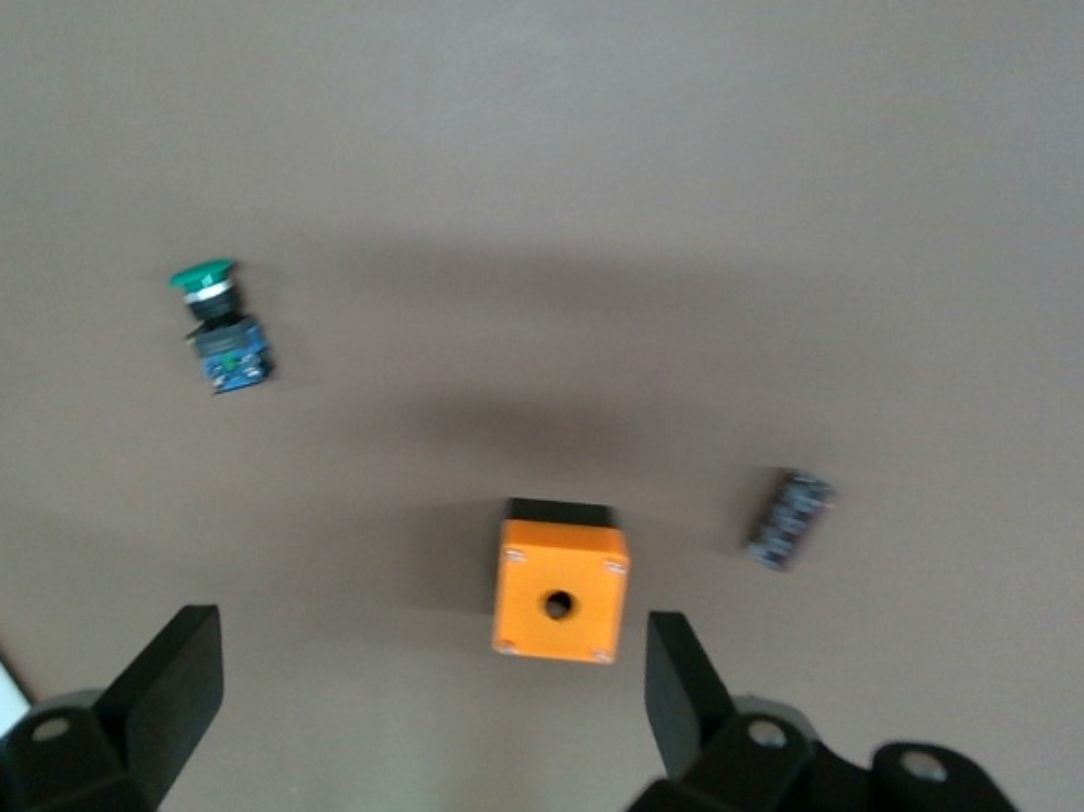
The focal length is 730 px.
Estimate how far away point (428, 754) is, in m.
0.559
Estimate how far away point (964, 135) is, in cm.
40.7
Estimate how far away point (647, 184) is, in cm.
42.5
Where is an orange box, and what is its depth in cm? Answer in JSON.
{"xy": [565, 569], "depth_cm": 43.8}
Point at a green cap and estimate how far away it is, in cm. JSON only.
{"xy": [210, 272], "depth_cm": 42.6}
